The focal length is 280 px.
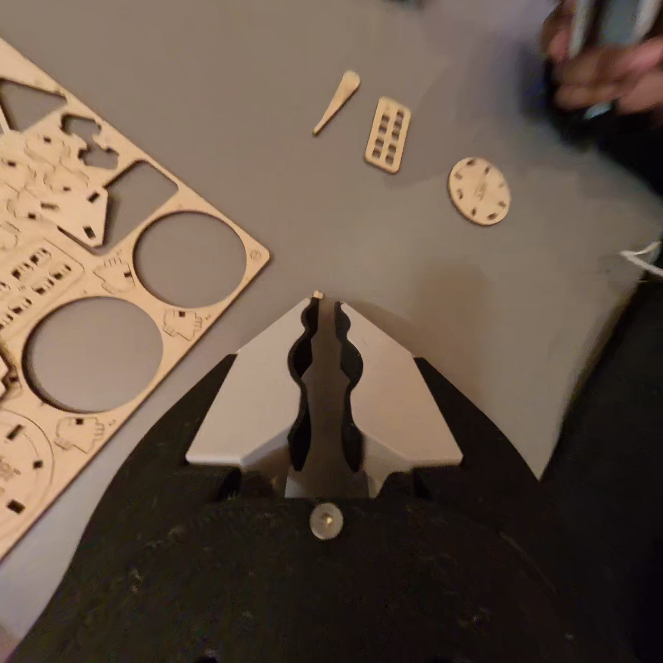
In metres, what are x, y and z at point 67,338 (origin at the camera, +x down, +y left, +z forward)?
(0.003, 0.119, 0.126)

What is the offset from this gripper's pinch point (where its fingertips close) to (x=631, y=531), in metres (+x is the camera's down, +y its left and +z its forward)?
(0.128, -0.170, 0.005)

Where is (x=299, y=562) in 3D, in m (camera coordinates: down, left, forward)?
(0.037, 0.005, 0.045)

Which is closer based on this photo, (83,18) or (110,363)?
(110,363)

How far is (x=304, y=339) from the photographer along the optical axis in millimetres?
105

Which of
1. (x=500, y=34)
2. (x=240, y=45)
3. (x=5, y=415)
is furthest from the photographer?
(x=500, y=34)

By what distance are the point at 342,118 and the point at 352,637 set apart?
9.29 inches

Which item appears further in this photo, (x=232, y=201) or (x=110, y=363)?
(x=232, y=201)

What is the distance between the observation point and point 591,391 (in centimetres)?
19.5

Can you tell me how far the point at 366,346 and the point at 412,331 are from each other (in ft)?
0.274

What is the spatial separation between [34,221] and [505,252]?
276 millimetres

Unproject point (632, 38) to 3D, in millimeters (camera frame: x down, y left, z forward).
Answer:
(-181, -187, 172)

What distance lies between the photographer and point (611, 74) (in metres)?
0.186

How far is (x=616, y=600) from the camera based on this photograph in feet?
0.509

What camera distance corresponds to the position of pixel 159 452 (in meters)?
0.065

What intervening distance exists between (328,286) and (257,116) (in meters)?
0.113

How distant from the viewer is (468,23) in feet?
0.772

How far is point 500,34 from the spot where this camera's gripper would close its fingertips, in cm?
30.3

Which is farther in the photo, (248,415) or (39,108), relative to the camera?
(39,108)

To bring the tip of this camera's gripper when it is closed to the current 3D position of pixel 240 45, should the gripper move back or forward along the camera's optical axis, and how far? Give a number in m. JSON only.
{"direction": "forward", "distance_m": 0.021}

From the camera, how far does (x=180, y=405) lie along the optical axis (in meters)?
0.077

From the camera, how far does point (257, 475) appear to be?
0.198 feet

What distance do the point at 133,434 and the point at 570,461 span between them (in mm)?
253

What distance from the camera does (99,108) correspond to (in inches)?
5.72

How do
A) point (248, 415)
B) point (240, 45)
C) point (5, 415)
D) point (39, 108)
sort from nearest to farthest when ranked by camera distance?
point (248, 415), point (5, 415), point (39, 108), point (240, 45)

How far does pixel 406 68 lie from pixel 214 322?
234 millimetres

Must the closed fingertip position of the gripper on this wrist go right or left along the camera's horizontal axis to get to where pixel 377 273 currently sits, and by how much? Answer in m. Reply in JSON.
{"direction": "right", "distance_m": 0.029}
